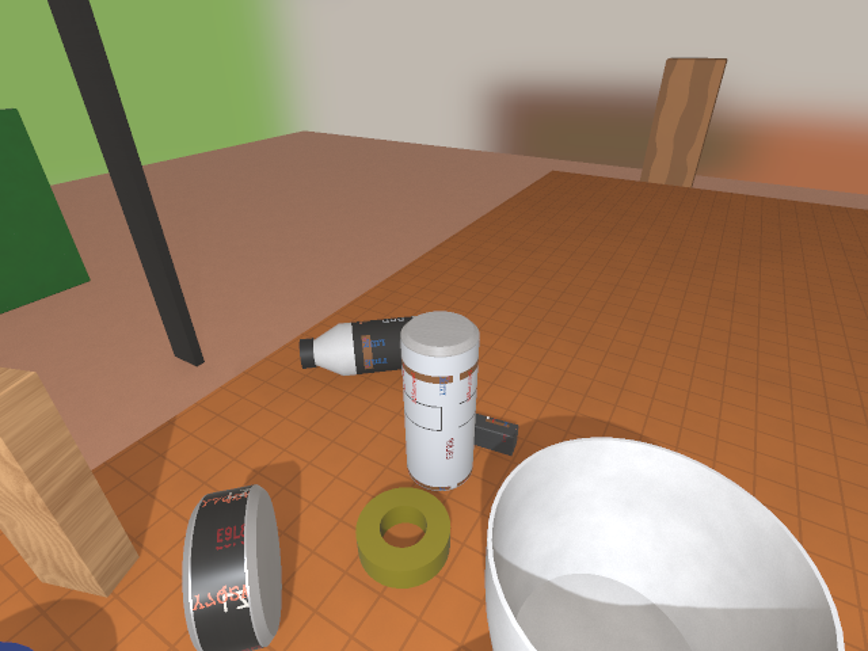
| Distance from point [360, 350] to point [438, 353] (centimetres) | 18.1 |
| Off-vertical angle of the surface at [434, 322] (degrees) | 90 |
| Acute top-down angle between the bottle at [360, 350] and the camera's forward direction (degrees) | 80 |
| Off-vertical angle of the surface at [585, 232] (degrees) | 90 |
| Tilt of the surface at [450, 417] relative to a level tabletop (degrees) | 90 |
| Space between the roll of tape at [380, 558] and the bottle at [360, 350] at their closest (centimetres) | 15.0 |
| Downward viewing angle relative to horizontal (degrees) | 32 |
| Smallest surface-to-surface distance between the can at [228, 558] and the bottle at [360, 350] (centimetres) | 17.1 |
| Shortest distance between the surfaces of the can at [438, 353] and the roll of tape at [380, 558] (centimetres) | 1.3 |
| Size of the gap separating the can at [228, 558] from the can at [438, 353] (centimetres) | 10.2 |
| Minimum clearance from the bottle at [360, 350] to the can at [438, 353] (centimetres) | 9.3 |
